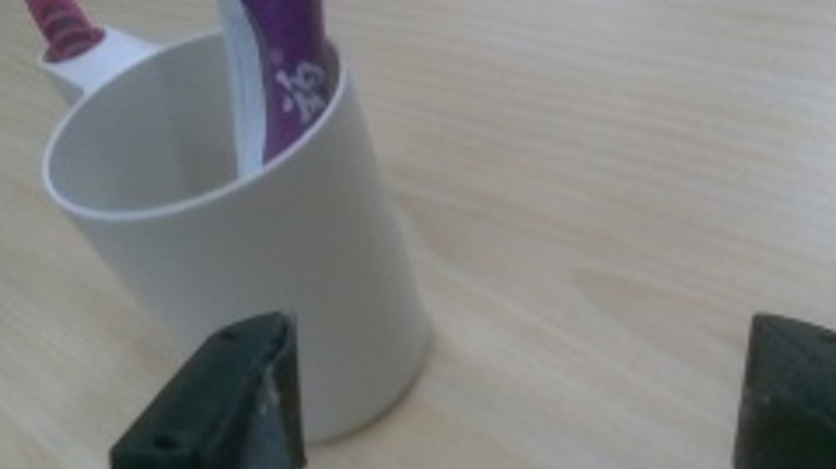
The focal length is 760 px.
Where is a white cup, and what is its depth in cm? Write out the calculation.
Location: (225, 250)
Edges: (113, 268), (379, 183)
Size in the image = √((379 − 113)² + (268 − 183)²) = 279 px
True size ≈ 6.6 cm
Distance from the camera = focal length × true size ÷ size in the image = 760 × 6.6 ÷ 279 = 18.0 cm
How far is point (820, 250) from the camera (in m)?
0.235
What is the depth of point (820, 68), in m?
0.292
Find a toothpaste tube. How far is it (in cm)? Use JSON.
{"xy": [257, 8], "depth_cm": 16.9}
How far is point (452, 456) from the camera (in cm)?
21.5
